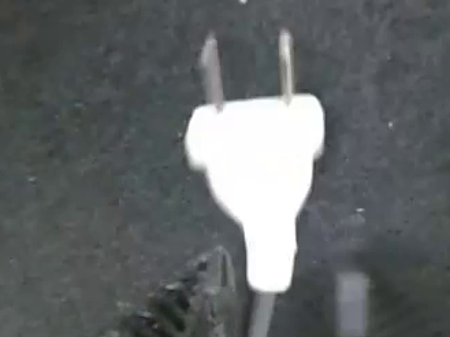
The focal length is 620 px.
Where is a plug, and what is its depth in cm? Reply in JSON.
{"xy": [255, 148], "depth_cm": 11.9}
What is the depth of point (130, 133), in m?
0.121
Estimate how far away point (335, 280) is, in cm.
13.9
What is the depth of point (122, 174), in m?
0.124
